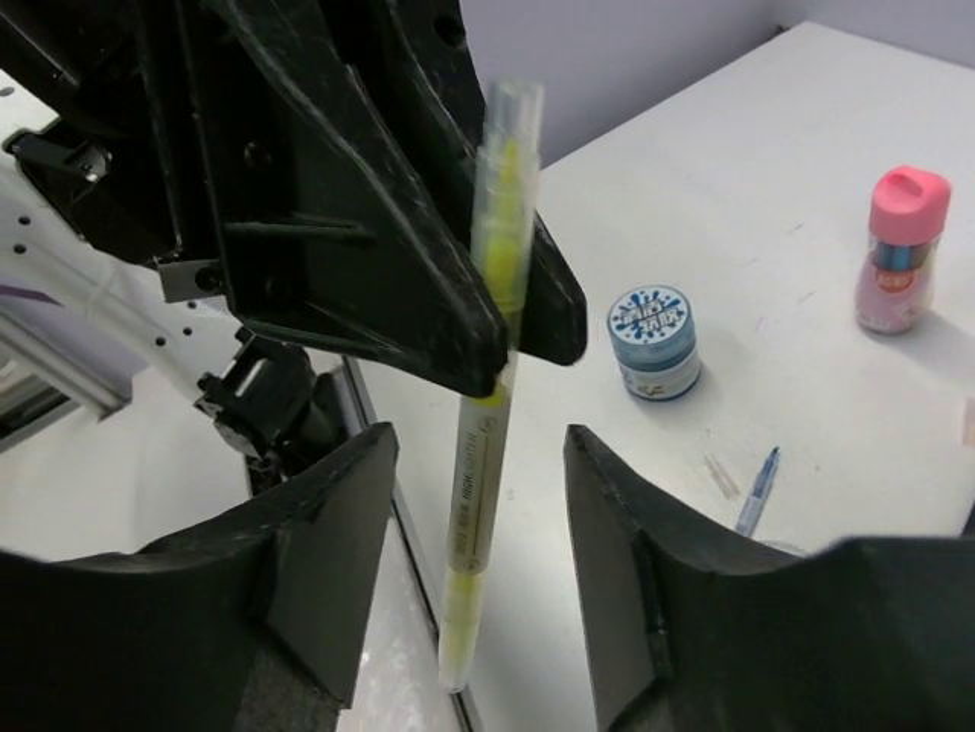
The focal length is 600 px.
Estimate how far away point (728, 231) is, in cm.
57.6
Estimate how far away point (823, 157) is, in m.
0.593
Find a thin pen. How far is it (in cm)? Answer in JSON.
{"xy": [756, 491], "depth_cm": 40.6}
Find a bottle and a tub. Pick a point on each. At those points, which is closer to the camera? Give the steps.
Bottle: pixel (898, 252), depth ~ 38.9 cm
Tub: pixel (657, 343), depth ~ 43.4 cm
Compare the depths: 38.9 < 43.4
Closer: bottle
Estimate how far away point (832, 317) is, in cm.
47.6
